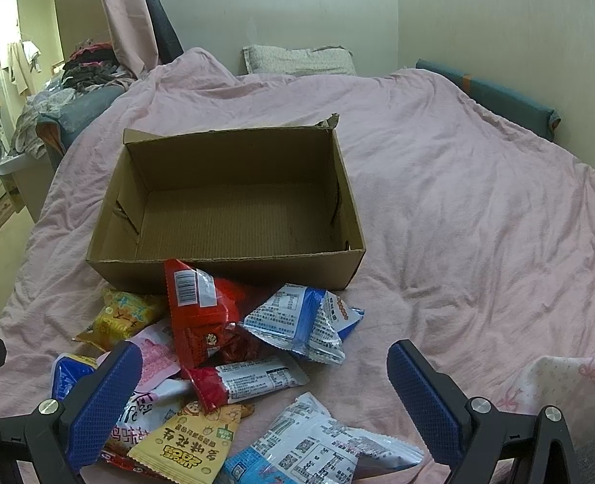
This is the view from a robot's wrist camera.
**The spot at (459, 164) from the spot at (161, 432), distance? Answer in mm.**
709 mm

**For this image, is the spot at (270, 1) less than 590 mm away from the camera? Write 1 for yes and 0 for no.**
0

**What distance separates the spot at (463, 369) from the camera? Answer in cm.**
24.2 cm

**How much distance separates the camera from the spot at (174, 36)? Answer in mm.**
1065 mm

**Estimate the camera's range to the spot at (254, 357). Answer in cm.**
25.4 cm

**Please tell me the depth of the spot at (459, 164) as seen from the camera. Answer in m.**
0.595 m

